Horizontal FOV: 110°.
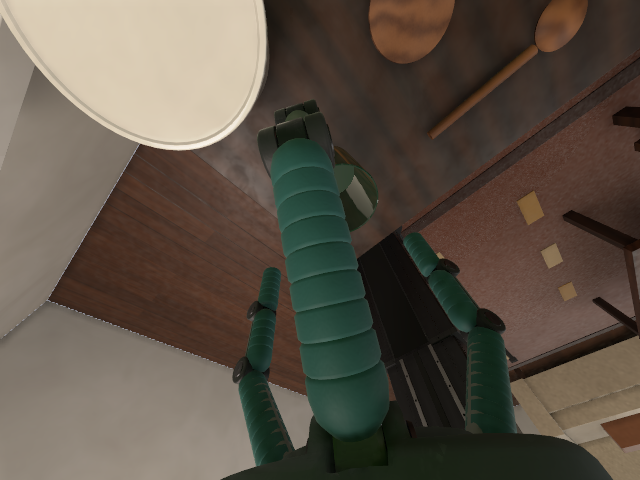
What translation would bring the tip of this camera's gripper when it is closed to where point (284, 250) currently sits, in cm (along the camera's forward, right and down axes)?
(-12.6, -1.6, 1.6)

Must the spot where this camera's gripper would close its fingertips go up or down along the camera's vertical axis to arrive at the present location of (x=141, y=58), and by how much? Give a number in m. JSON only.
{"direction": "up", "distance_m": 0.130}

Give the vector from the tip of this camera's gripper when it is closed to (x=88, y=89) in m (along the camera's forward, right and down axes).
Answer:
(0.011, -0.199, -0.111)

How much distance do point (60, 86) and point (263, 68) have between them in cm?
16.4

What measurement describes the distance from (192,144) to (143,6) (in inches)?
3.67

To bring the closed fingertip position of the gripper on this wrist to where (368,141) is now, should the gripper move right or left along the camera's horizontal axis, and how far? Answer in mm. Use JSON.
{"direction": "right", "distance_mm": 66}

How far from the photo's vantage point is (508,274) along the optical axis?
68.33 inches

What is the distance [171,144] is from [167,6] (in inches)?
3.84

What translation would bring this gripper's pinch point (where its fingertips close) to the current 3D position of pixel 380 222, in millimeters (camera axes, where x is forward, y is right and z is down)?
(253, 106, -20)

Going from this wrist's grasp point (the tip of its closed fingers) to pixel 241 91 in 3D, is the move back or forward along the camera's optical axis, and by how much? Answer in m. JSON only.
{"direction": "forward", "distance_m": 0.019}

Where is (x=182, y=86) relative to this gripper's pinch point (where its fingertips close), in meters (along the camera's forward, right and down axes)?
(0.014, -0.124, -0.115)

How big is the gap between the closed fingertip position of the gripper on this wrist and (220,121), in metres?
0.140

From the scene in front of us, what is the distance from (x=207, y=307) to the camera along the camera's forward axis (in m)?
1.740

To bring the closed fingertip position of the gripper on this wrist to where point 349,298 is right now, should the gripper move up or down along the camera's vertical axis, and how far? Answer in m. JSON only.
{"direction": "down", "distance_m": 0.024}

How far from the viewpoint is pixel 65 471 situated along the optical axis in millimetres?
1227

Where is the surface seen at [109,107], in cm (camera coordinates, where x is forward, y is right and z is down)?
(19.4, -18.1, -11.4)

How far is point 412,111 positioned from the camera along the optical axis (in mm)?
327

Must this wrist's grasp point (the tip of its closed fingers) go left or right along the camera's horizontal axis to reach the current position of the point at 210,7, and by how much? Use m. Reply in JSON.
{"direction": "left", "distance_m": 0.088}

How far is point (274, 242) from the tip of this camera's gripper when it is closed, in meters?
1.311

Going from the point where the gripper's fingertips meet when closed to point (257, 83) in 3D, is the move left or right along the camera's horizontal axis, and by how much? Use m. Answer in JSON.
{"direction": "left", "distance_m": 0.061}
